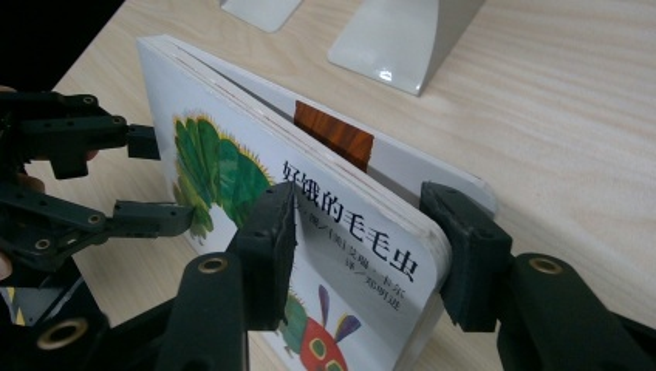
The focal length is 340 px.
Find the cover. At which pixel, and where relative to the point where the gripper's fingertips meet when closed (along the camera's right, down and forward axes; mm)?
(232, 178), offset (-52, -10, 41)

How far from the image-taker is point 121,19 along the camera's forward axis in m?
0.40

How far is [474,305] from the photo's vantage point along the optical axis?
2.88 inches

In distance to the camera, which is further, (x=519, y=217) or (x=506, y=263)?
(x=519, y=217)

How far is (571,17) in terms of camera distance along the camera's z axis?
19.5 centimetres

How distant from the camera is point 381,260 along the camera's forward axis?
0.08m

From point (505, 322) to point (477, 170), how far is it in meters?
0.13

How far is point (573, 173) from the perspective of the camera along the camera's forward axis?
0.553 feet

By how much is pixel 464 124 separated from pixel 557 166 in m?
0.05

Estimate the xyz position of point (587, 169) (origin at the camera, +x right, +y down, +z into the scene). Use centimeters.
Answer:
(13.0, -0.8, 16.7)

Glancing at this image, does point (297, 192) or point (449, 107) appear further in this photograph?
point (449, 107)

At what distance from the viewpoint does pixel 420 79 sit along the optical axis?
21.7 centimetres

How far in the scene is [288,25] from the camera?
11.15 inches

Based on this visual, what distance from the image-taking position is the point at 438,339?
166mm

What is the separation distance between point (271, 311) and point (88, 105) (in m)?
0.21

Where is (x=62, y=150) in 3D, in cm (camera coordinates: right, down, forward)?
(-15.7, -2.0, 19.8)

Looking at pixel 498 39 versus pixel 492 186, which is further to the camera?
pixel 498 39

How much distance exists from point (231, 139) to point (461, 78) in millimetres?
149
